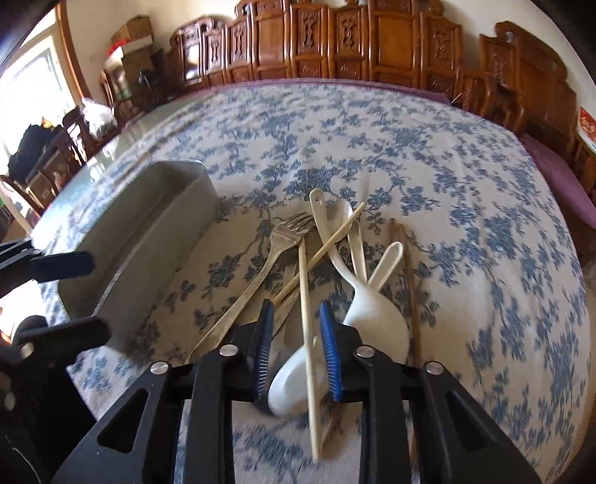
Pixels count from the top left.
distance from camera to the spot at pixel x=352, y=298? Roughly is fine. Write numbers in words.
seventeen centimetres

How much distance separates the camera from the spot at pixel x=282, y=399? Roughly is fine. Write numbers in words.
eleven centimetres

What is the distance between the camera and the spot at pixel x=296, y=321? Roughly is fine. Write numbers in words.
sixteen centimetres

Which has the larger depth value, the spot at pixel x=134, y=147 or the spot at pixel x=284, y=177?
the spot at pixel x=134, y=147

does the spot at pixel x=268, y=109 exceed 20 centimetres in distance from the camera
yes

At what distance from the camera does the spot at pixel x=402, y=372 appear? Roughly is fine. Write numbers in words.
seven centimetres

How much is the distance from the spot at pixel x=284, y=177 to the spot at pixel x=296, y=321? Roughly is fine. Write numbers in words.
seventeen centimetres

Distance from the spot at pixel x=402, y=372 to the spot at pixel x=282, y=399? Roughly is fine. Write numbers in words.
eight centimetres

